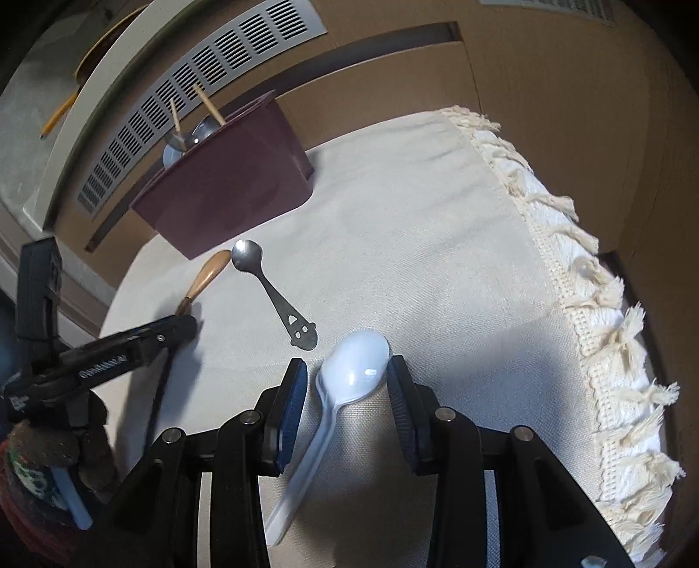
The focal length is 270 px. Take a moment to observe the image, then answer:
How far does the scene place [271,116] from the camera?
186mm

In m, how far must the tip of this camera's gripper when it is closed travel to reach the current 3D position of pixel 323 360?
0.018

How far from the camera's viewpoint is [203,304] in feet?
0.715

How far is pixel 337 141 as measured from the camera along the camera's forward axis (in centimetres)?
30.1

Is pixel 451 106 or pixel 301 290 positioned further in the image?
pixel 451 106

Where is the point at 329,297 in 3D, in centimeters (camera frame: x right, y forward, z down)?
(-1.1, 16.3, 0.1)

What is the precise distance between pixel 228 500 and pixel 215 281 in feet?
0.714

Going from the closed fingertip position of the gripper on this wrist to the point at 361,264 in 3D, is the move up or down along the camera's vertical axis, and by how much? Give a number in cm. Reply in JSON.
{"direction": "up", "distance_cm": 5.6}

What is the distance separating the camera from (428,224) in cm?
16.2

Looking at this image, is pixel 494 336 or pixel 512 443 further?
pixel 494 336

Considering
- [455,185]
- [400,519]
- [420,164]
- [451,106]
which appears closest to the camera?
[400,519]

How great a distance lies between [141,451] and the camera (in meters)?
0.154

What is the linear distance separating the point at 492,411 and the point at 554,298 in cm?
6.2

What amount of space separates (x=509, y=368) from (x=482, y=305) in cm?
3.5

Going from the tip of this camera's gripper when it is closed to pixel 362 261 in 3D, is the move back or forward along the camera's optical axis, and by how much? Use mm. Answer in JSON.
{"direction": "forward", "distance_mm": 38}

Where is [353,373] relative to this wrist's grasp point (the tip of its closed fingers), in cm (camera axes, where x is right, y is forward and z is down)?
(0.1, -1.1, -0.1)

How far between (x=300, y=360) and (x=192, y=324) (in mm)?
136

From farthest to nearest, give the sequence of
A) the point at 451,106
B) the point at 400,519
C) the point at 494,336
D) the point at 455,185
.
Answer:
the point at 451,106, the point at 455,185, the point at 494,336, the point at 400,519

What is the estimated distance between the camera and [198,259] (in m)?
0.276

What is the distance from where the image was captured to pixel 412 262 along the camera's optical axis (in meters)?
0.151

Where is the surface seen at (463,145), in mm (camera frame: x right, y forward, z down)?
(102, 195, -133)

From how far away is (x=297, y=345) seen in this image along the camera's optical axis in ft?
0.500

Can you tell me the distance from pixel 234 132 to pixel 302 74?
16.2cm

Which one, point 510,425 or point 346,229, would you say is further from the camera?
point 346,229

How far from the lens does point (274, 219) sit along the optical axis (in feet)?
0.807

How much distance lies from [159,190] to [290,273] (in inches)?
6.55

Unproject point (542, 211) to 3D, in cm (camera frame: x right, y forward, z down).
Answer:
(12.0, 12.8, -5.2)
